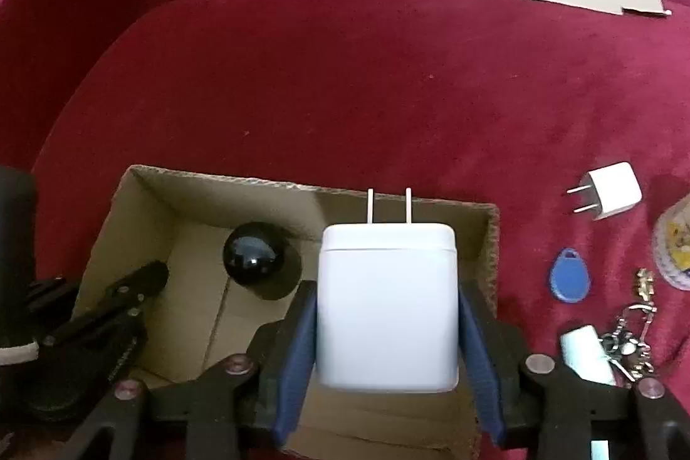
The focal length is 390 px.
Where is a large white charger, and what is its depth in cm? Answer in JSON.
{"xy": [388, 308], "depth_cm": 10.5}
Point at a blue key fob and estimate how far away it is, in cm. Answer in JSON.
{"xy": [571, 276], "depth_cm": 20.7}
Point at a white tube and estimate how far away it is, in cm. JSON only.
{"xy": [585, 351], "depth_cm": 17.3}
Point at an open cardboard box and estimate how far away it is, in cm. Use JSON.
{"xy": [145, 208], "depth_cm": 20.9}
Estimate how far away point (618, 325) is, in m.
0.188
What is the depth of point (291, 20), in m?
0.342
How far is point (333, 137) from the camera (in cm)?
27.0
